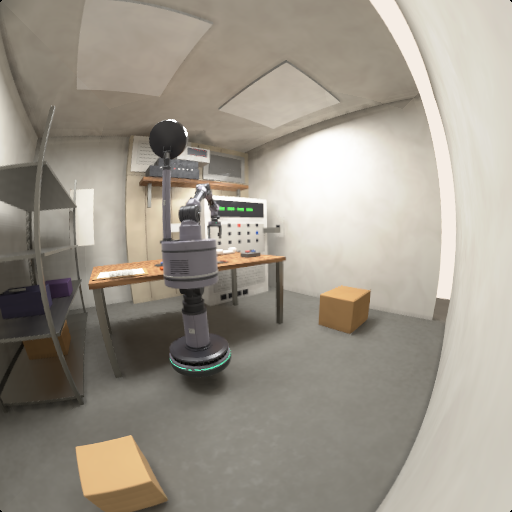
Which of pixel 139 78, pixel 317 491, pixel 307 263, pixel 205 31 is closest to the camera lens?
pixel 317 491

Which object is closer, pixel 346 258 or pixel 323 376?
pixel 323 376

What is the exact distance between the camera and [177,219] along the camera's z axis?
3.302 metres

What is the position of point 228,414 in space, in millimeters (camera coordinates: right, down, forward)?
(-157, 907, 1007)

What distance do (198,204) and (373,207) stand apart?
2121 mm

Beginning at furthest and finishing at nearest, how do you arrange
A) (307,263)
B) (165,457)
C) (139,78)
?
(307,263), (139,78), (165,457)

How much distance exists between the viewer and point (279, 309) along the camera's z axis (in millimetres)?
2266

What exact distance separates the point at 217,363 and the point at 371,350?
128.6 centimetres

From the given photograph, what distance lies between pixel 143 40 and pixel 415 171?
2978 millimetres

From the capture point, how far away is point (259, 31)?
1.075 m

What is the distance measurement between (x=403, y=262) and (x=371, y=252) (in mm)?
442

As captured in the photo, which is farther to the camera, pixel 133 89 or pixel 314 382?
pixel 133 89

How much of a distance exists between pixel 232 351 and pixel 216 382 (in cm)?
44.1

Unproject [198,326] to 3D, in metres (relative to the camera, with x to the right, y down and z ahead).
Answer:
(-0.358, 0.439, 1.272)

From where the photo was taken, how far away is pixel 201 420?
94.3 centimetres

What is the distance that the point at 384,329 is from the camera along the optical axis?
1.899 metres

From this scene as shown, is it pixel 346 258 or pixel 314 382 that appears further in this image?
pixel 346 258

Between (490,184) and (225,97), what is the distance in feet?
8.880

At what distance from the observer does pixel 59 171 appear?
6.903 feet

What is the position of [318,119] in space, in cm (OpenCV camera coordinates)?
(92.1, -201.2, 267.6)

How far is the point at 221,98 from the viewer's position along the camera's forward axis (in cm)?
213.7

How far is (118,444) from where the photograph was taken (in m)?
0.505

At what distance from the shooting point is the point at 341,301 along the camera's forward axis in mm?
1973
